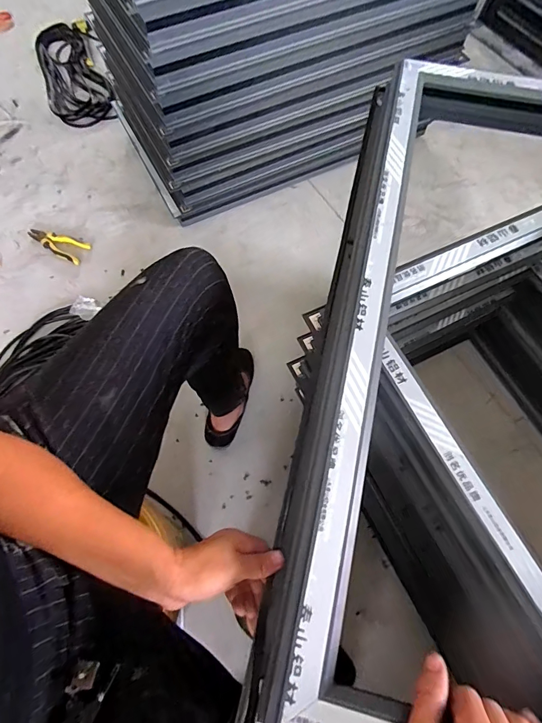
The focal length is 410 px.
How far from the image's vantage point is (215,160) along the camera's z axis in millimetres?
1033

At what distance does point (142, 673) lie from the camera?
39.6 centimetres

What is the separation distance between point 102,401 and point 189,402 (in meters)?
0.510

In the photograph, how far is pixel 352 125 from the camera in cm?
116.9

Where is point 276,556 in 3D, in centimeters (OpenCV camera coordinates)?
(0.6, 20.2, 42.1)

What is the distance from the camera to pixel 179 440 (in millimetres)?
948

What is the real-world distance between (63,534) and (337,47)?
112.9 cm

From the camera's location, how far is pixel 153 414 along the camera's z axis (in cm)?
50.6

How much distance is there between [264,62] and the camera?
0.889 meters

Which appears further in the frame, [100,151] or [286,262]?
[100,151]

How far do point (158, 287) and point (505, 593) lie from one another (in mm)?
542

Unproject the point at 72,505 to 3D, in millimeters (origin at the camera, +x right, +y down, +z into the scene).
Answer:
(-178, 129, 364)

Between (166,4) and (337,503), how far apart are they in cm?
86.2

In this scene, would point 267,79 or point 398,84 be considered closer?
point 398,84

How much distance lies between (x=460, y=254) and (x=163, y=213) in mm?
863

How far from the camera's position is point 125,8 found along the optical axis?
2.223 feet

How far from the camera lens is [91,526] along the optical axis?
1.186 feet

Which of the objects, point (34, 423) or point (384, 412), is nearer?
point (34, 423)

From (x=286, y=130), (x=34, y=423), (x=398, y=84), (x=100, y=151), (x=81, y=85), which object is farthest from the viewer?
(x=81, y=85)

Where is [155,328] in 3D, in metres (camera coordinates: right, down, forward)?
(-0.143, -0.041, 0.502)

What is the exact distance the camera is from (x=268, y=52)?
2.863 feet

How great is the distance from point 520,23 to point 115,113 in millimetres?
1500

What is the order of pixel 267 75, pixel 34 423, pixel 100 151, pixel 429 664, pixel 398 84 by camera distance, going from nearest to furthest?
pixel 429 664, pixel 34 423, pixel 398 84, pixel 267 75, pixel 100 151
